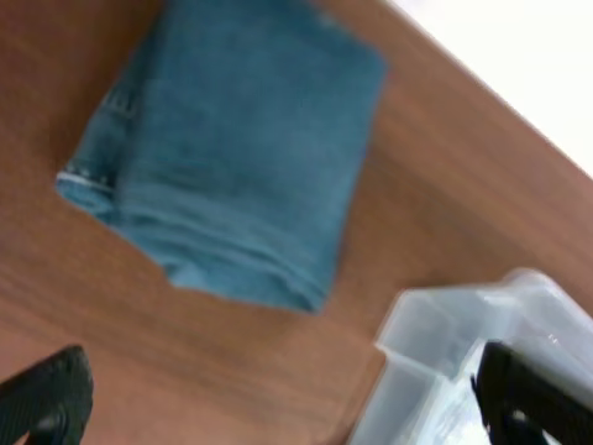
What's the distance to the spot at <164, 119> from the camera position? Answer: Approx. 25.7 cm.
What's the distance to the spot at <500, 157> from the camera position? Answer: Approx. 47.2 cm.
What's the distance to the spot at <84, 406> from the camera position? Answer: Approx. 9.2 cm.
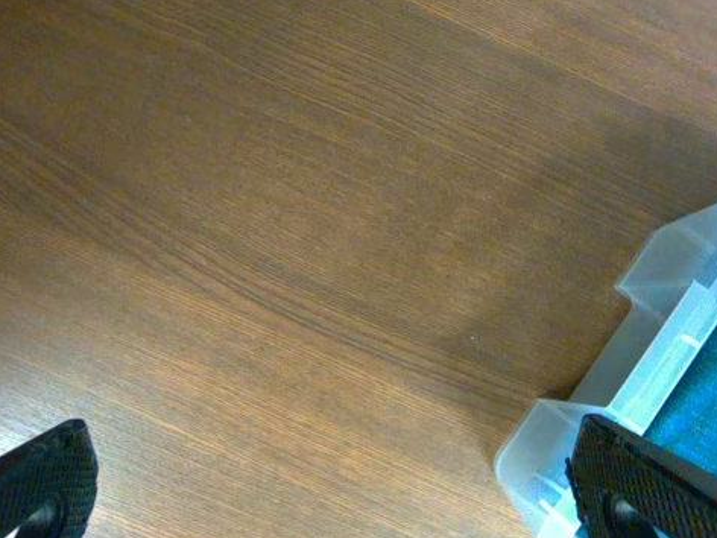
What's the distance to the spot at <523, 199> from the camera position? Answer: Approx. 38.6 cm.
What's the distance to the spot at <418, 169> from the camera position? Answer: Approx. 38.4 cm.
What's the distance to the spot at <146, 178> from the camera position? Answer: Approx. 37.2 cm.
